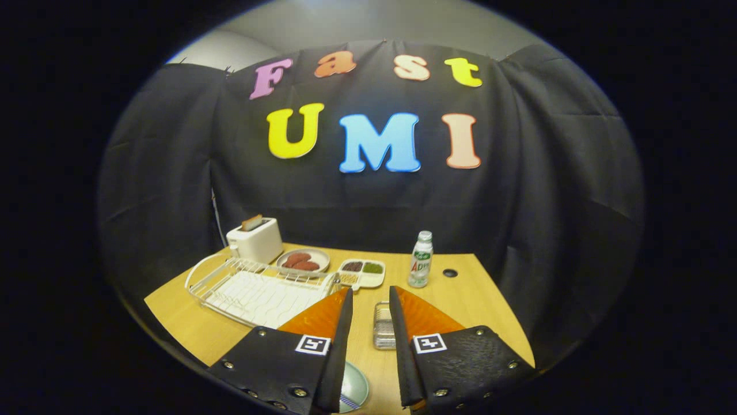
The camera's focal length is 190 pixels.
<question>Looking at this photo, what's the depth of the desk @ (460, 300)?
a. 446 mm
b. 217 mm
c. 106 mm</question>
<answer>a</answer>
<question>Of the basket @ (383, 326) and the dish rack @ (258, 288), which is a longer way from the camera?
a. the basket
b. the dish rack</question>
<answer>b</answer>
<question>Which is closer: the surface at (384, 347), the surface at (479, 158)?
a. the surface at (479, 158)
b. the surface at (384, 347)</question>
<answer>b</answer>
